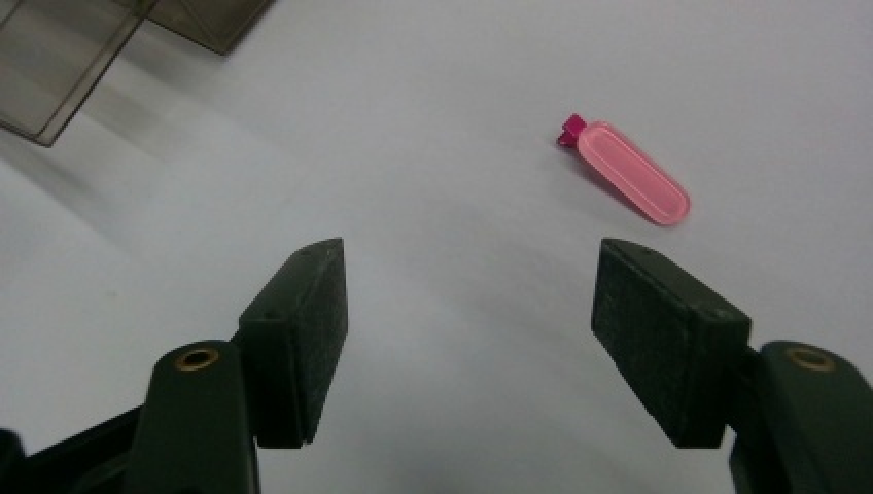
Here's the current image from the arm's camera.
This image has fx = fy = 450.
length estimate for the pink clip (metres): 0.053
the pink clip real width (metres): 0.015
depth to the pink clip (metres): 0.160
